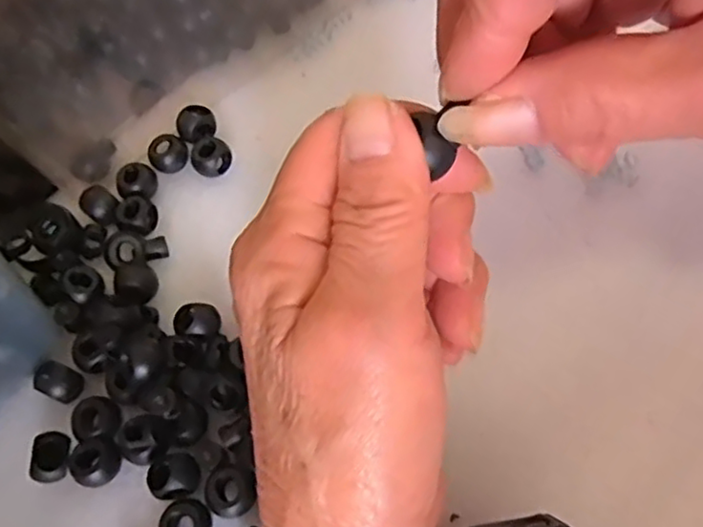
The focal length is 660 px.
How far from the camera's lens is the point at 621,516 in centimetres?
24.4

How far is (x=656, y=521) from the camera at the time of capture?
24.2cm

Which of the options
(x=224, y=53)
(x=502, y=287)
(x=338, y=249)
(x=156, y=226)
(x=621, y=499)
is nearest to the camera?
(x=338, y=249)

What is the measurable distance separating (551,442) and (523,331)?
4.5 cm

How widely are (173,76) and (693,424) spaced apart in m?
0.298

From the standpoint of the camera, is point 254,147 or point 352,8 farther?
point 352,8

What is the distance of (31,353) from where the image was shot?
28.1cm

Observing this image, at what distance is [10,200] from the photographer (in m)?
0.326

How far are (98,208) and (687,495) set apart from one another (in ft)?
0.921

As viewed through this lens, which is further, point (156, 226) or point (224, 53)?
point (224, 53)

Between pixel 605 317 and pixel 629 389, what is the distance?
30 millimetres

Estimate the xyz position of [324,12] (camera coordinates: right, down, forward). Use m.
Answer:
(-0.015, -0.140, 0.369)

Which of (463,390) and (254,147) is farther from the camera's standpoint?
(254,147)

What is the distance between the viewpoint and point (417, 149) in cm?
16.1

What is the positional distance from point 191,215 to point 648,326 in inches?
8.39

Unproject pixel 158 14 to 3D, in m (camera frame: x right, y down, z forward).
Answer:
(-0.109, -0.140, 0.371)

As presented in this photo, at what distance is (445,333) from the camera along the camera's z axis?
0.203 meters

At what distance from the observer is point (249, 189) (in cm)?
33.2

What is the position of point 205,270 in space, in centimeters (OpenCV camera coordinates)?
(-6.9, 0.3, 31.4)

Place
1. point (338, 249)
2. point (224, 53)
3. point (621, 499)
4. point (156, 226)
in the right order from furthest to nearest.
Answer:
1. point (224, 53)
2. point (156, 226)
3. point (621, 499)
4. point (338, 249)

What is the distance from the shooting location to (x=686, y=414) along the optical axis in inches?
10.23

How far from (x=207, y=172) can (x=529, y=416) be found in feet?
0.613

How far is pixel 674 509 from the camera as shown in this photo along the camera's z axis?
0.797ft
